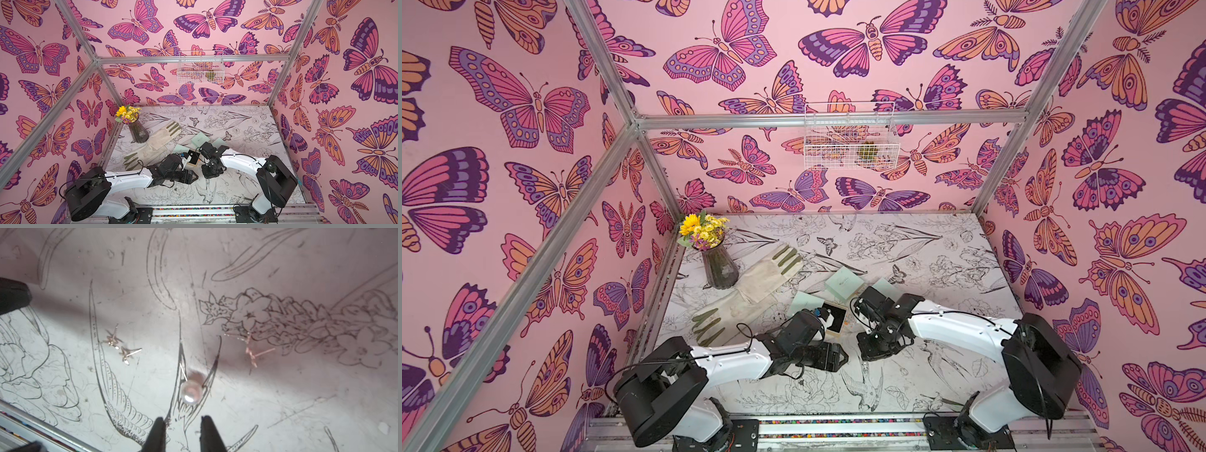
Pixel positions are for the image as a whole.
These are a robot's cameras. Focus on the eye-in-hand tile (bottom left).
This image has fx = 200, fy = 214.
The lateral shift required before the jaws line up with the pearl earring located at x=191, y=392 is 0.5 cm to the right.
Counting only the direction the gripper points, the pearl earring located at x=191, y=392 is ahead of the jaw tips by 3.1 cm.
